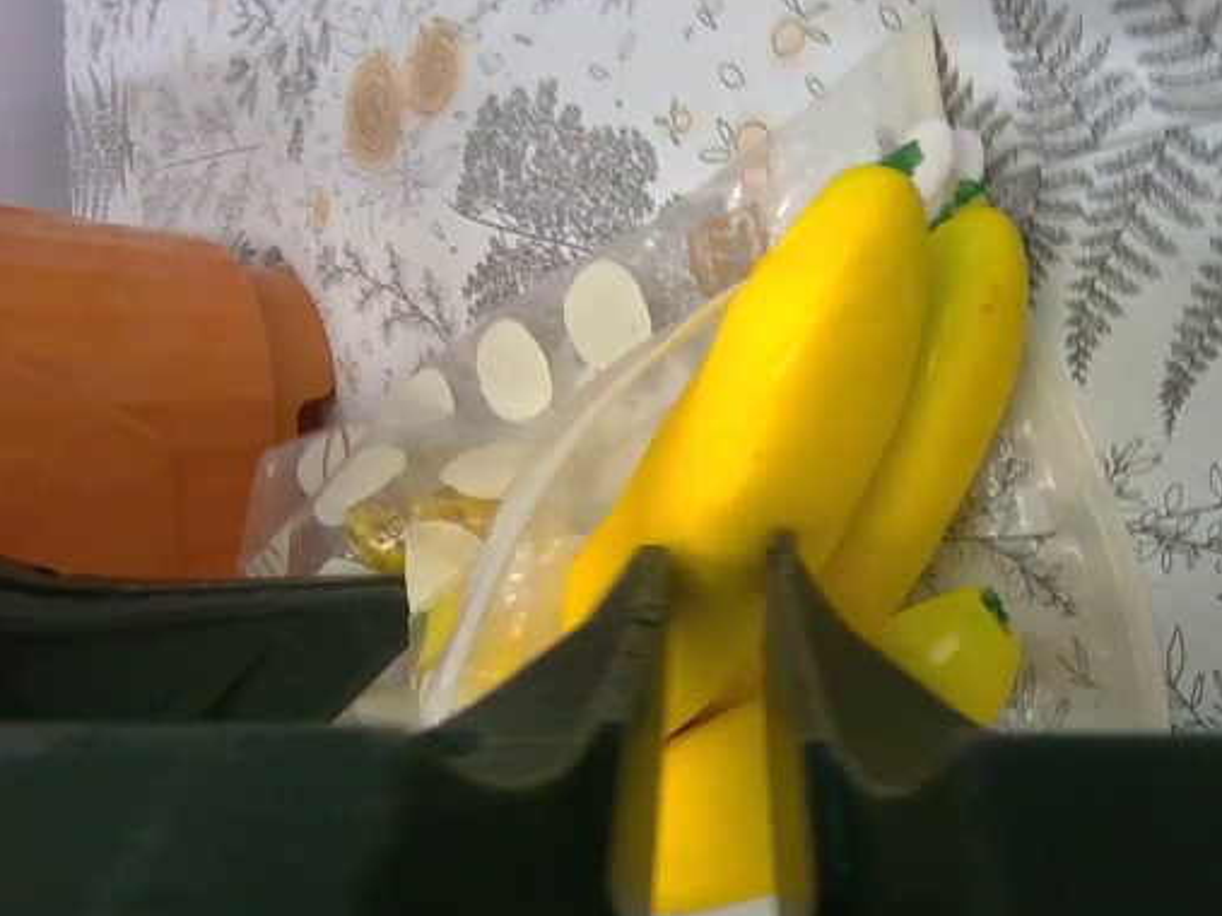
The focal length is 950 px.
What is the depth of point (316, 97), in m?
0.36
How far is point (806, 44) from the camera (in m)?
0.21
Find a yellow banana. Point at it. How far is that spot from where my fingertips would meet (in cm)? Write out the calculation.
Where the fingertips would meet: pixel (719, 571), depth ≈ 14.9 cm
Yellow banana: pixel (772, 439), depth ≈ 14.6 cm
Forward = object depth − fingertip depth = 14.6 − 14.9 = -0.3 cm
Right of the fingertips ≈ 0.8 cm
Down from the fingertips ≈ -2.1 cm
Distance = √(forward² + right² + down²) = √((-0.3)² + 0.8² + (-2.1)²) = 2.3 cm
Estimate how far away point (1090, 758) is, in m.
0.03
